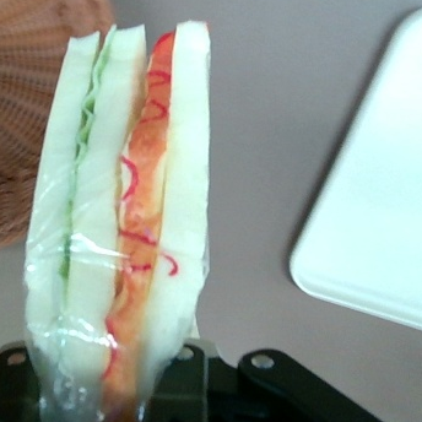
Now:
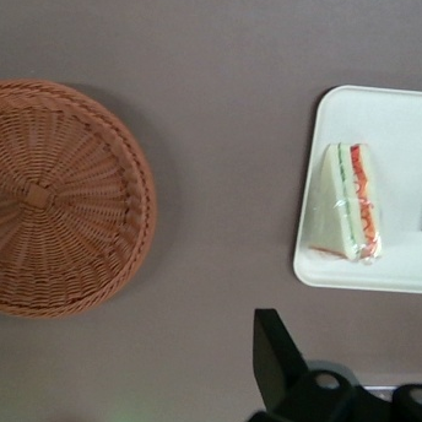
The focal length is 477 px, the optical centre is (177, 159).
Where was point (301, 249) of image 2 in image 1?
[305, 244]
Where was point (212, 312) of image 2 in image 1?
hidden
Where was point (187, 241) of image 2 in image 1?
hidden
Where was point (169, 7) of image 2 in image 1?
out of view
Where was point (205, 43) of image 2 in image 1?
out of view
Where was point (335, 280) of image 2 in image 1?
[340, 292]
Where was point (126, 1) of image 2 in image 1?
out of view
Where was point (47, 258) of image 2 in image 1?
out of view
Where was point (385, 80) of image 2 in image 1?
out of view
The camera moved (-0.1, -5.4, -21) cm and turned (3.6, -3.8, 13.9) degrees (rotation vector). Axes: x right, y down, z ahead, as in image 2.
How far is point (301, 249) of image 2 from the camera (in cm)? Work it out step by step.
Match in image 1: (305, 244)
Lens distortion: small
With the camera's turn undone = (305, 244) rotated by (-3.6, 3.8, -13.9) degrees = (362, 239)
Disparity in x = 362 - 301 = 61 px
Pixels from centre = 362 - 177 = 185 px
Depth = (focal length * move right - pixels from centre * move ahead) / disparity = (477 * (-0.1) - 185 * (-21)) / 61 = (-47.7 - (-3885)) / 61 = 3837.3 / 61 = 62.9 cm
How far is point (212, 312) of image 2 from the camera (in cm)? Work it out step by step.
Match in image 1: hidden, so can't triangulate
Depth by eye ≈ 65.0 cm
